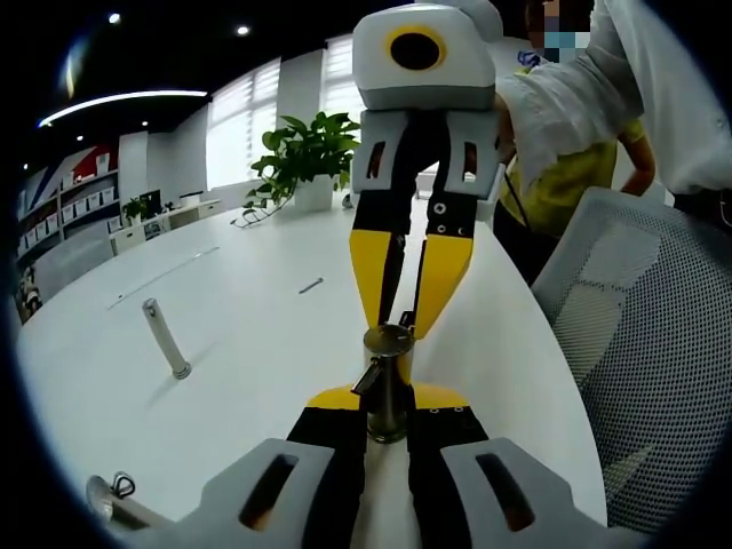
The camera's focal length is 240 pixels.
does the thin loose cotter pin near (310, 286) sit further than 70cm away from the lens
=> nope
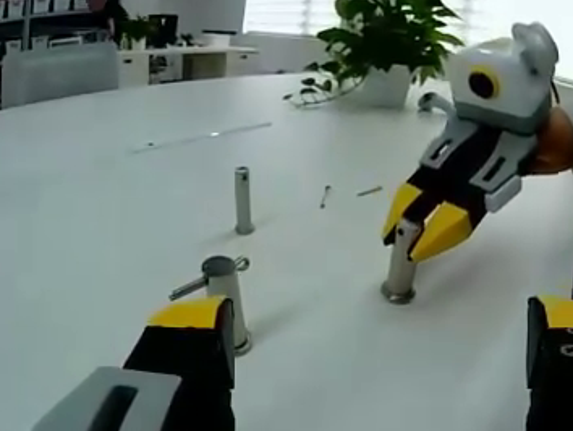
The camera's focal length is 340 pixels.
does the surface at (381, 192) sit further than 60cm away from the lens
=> nope
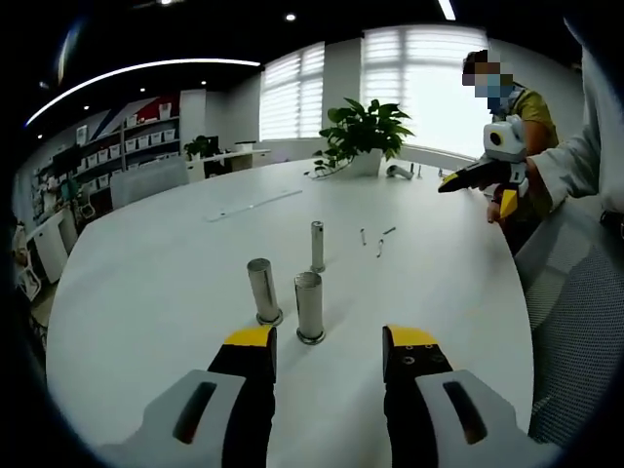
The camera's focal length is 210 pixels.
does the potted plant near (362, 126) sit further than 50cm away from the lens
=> yep
